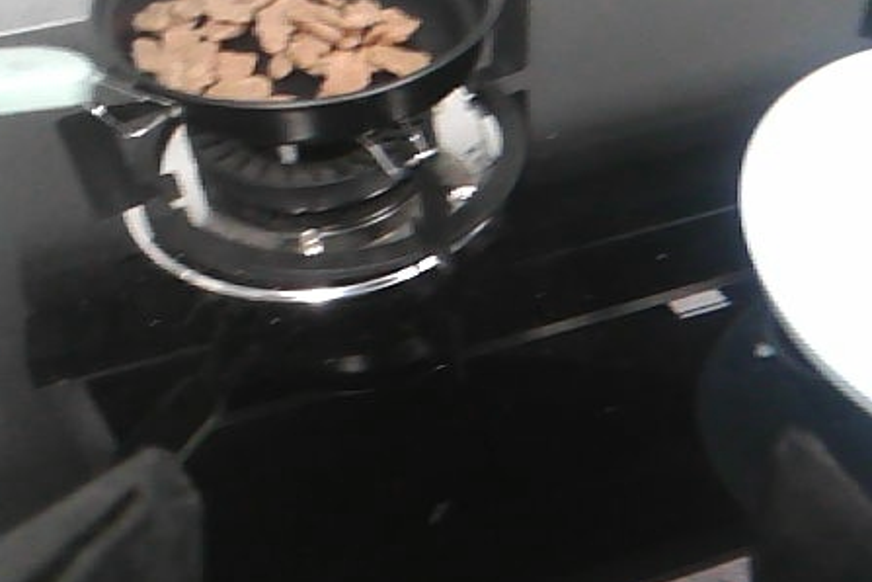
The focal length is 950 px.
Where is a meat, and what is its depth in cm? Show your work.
Position in the image: (254, 30)
Opposite edges: (133, 26), (420, 26)
Span in the image = 420 - 133 = 287 px
Actual span ≈ 12.0 cm
Depth = focal length * actual span / span in the image = 950 * 12.0 / 287 = 39.7 cm
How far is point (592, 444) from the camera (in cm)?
34.4
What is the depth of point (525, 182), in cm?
44.0
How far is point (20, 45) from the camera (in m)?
0.53
